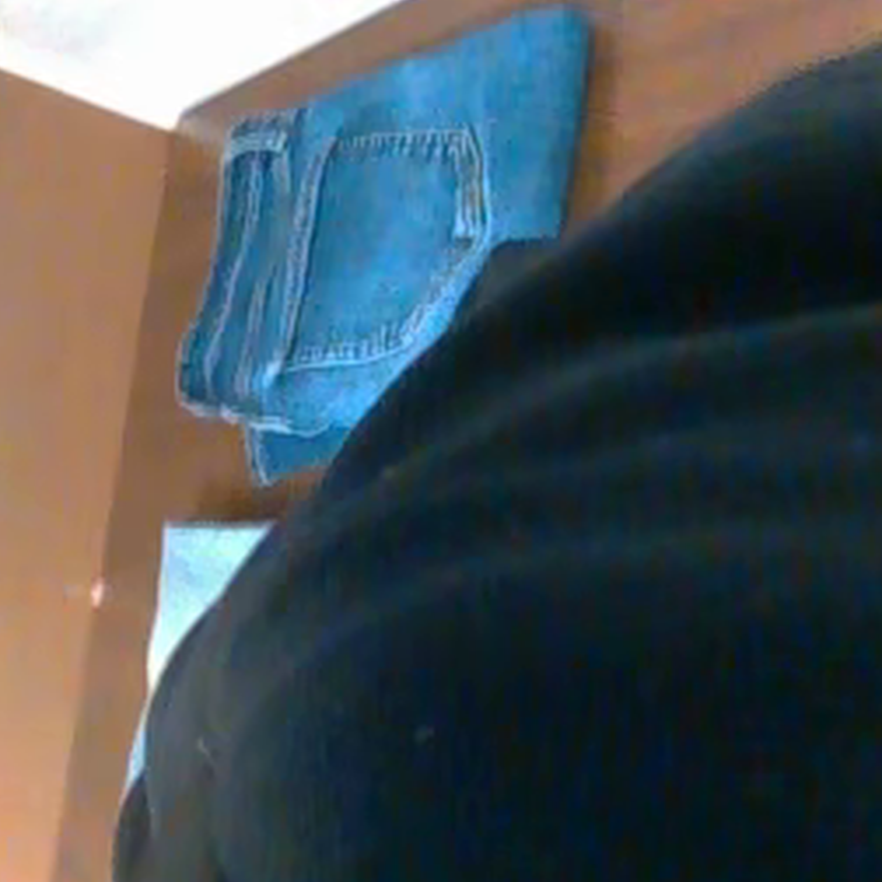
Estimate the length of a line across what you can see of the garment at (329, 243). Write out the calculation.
True size ≈ 34.0 cm
Opposite edges: (179, 393), (565, 12)
Size in pixels = √((565 − 179)² + (393 − 12)²) = 542 px
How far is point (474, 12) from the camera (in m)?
0.69
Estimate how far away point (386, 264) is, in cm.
62.2
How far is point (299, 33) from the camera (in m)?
0.83
